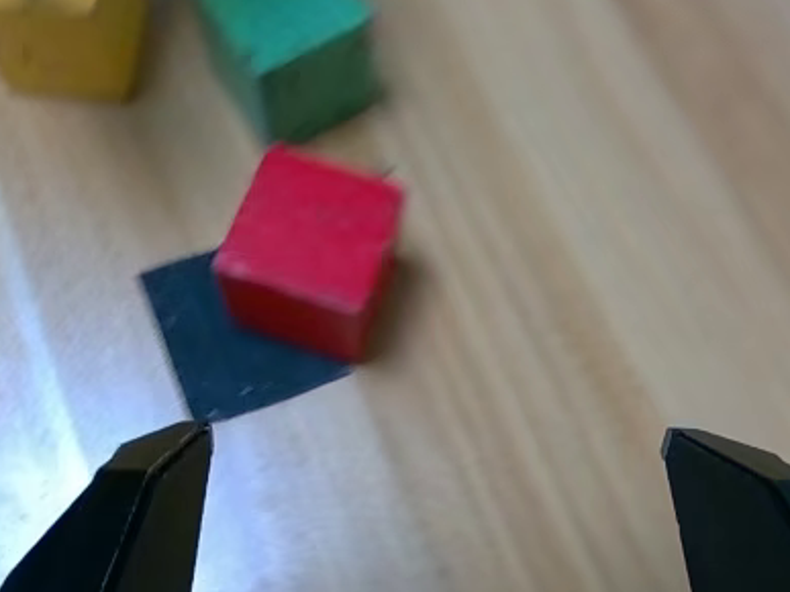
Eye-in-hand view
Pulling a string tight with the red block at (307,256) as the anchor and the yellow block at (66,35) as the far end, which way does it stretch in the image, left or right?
Left
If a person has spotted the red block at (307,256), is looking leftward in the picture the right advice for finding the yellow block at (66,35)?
Yes
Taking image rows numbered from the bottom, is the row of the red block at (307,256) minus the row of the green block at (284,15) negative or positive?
Negative
